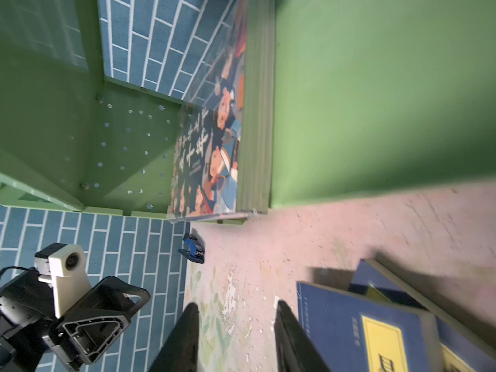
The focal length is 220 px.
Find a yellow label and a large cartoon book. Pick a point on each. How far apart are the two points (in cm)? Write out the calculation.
Yellow label: at (386, 355), depth ≈ 16.2 cm
Large cartoon book: at (224, 139), depth ≈ 17.0 cm
Gap across the image ≈ 19.5 cm
Depth gap = 17.0 - 16.2 = 0.8 cm
Distance = √(gap across the image² + depth gap²) = √(19.5² + 0.8²) = 19.5 cm
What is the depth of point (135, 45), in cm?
52.1
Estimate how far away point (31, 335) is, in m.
0.303
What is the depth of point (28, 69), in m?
0.122
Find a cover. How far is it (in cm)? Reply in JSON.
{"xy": [205, 168], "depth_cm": 20.2}
